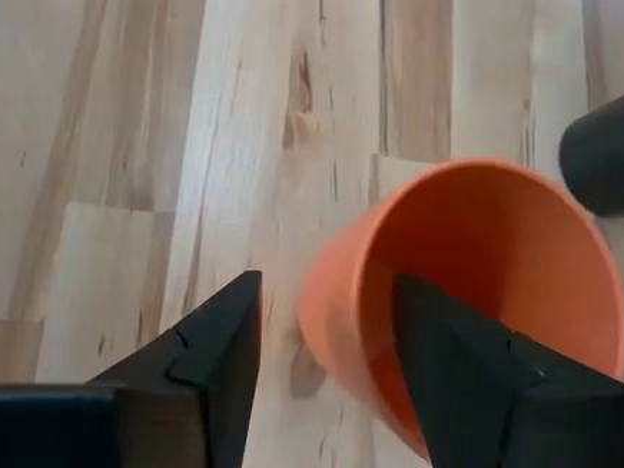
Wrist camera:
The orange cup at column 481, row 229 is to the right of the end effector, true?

yep

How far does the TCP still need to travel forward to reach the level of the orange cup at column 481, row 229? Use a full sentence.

The remaining forward travel before the fingers are even with the orange cup at column 481, row 229 is 2.6 centimetres.

